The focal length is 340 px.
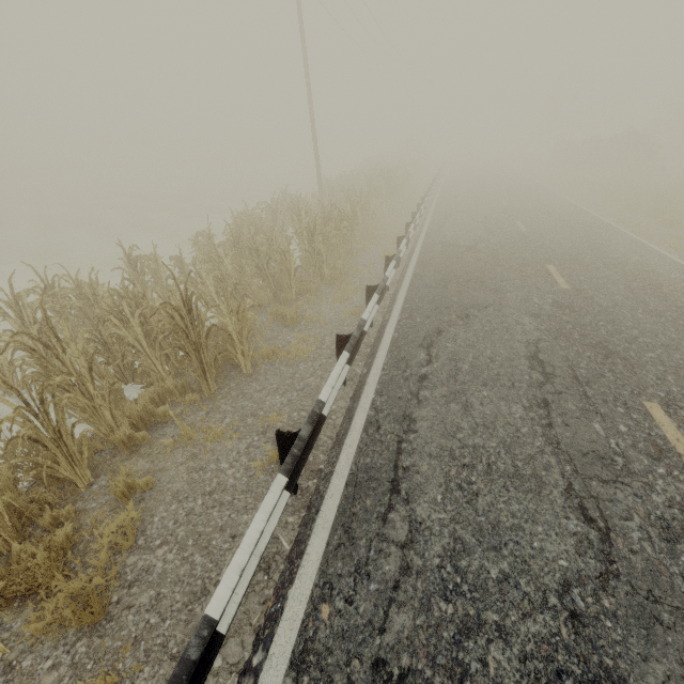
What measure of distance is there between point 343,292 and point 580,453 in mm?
5899

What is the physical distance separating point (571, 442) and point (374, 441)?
7.40ft

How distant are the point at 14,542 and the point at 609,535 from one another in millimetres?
5553

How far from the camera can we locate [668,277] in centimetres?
842

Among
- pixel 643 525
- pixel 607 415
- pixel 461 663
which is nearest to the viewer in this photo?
pixel 461 663

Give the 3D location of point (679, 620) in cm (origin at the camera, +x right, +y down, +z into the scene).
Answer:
(245, 202, 248)

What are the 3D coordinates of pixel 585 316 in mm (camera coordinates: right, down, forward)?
(4691, -485, 6598)

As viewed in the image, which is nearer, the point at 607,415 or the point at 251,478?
the point at 251,478

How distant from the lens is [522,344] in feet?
19.1

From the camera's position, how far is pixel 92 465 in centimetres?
425

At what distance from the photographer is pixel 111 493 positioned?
3.55m

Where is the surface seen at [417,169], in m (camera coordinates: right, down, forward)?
(6.55, -15.01, 29.73)

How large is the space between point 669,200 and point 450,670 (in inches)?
828

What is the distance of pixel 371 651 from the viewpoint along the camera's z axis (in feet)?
8.03

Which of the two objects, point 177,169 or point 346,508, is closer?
point 346,508

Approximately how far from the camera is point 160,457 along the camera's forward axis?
4.30 m

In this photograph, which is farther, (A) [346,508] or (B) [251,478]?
(B) [251,478]

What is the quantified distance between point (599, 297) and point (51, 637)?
9.65m

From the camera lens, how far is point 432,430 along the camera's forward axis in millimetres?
4262

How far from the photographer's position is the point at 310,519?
3406mm

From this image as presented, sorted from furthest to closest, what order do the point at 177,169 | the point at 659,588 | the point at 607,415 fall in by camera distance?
the point at 177,169 → the point at 607,415 → the point at 659,588
